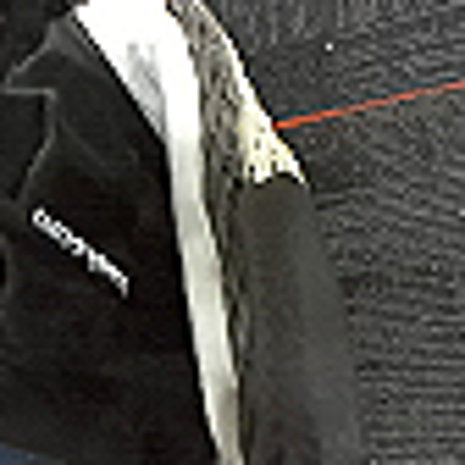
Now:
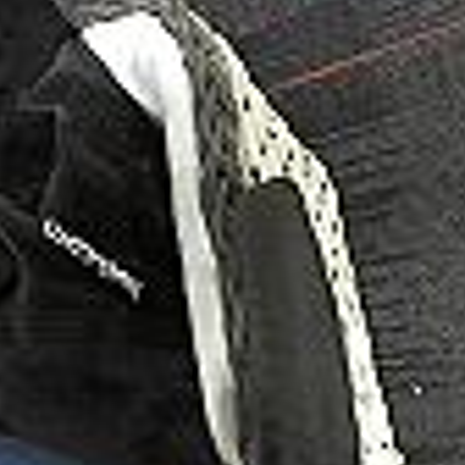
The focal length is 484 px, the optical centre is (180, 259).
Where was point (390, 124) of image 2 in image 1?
[359, 198]
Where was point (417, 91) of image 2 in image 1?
[395, 161]
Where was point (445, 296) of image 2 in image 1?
[415, 425]
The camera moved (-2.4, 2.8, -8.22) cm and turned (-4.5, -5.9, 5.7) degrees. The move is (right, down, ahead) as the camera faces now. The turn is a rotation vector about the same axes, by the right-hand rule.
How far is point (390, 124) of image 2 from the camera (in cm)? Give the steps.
In image 1: (359, 198)
Lens distortion: small
With the camera's turn undone = (359, 198) rotated by (4.5, 5.9, -5.7) degrees = (412, 134)
Disparity in x = 412 - 390 = 22 px
Pixels from centre = 412 - 180 = 232 px
Depth = (focal length * move right - pixels from centre * move ahead) / disparity = (484 * (-2.4) - 232 * (-8.22)) / 22 = (-1161.6 - (-1907.04)) / 22 = 745.44 / 22 = 33.9 cm
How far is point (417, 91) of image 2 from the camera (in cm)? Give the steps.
In image 1: (395, 161)
Lens distortion: small
With the camera's turn undone = (395, 161) rotated by (4.5, 5.9, -5.7) degrees = (449, 89)
Disparity in x = 449 - 417 = 32 px
Pixels from centre = 449 - 180 = 269 px
Depth = (focal length * move right - pixels from centre * move ahead) / disparity = (484 * (-2.4) - 269 * (-8.22)) / 32 = (-1161.6 - (-2211.18)) / 32 = 1049.58 / 32 = 32.8 cm
